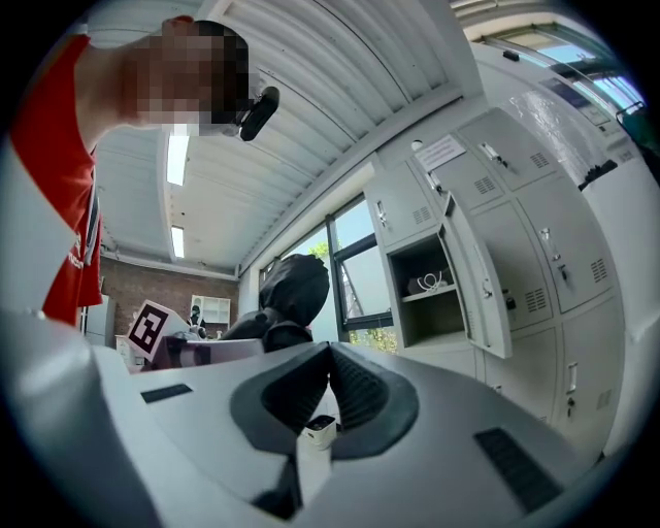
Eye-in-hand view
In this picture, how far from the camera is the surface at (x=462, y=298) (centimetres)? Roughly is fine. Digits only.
44

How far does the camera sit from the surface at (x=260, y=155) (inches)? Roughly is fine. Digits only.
62

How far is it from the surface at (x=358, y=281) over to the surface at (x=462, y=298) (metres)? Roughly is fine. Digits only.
1.38

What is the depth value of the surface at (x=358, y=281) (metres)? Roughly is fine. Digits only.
1.81

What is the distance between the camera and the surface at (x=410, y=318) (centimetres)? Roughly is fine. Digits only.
68

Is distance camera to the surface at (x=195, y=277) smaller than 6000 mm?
yes

